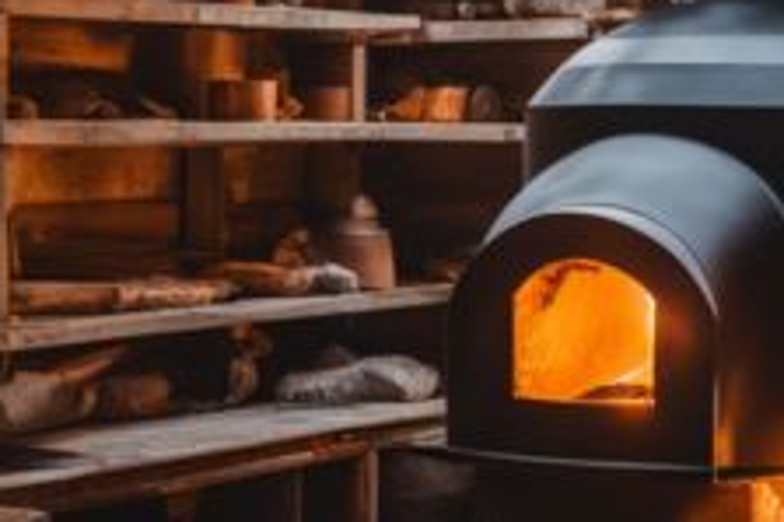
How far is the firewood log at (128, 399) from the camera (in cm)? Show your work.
Edge pixels: (96, 398), (173, 395)
Actual size: about 25.0 cm
Size in pixels = sqrt((173 - 96)^2 + (398 - 395)^2) = 77 px
Focal length: about 1970 px
Depth = focal length * actual size / size in pixels = 1970 * 25.0 / 77 = 639.6 cm
